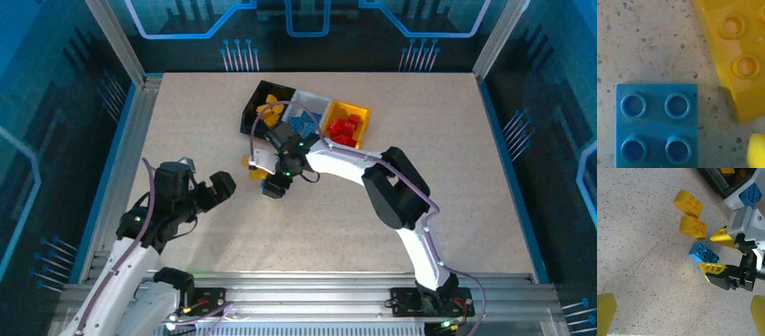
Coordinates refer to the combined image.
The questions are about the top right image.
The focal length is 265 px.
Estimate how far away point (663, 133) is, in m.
0.098
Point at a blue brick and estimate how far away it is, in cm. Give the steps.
Position in the image: (656, 144)
Opposite edges: (615, 145), (698, 145)
Span in the image = 698 - 615 = 83 px
True span ≈ 3.1 cm
Distance from the camera = focal length × true span / span in the image = 265 × 3.1 / 83 = 9.9 cm
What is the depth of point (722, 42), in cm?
10.1
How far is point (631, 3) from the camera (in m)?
0.123
